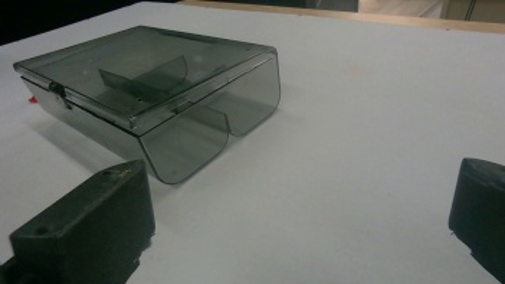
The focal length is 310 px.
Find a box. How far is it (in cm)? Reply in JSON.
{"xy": [158, 90], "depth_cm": 19.3}
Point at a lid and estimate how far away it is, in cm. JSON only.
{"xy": [144, 68], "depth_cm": 22.4}
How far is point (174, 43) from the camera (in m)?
0.259
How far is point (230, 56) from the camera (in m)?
0.221
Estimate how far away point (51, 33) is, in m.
0.532
